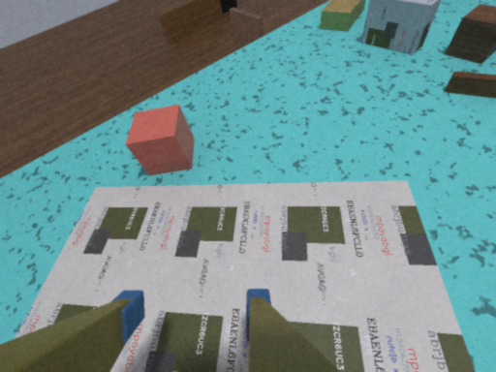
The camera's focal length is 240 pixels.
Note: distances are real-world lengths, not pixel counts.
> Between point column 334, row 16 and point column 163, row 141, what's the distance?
322 mm
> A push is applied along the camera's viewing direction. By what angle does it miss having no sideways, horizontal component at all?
37 deg
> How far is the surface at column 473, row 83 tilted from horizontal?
89 deg
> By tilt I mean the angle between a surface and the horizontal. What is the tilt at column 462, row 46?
90 deg
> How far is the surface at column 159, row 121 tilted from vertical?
90 deg
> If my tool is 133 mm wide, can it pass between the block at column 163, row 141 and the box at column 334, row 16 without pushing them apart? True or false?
true
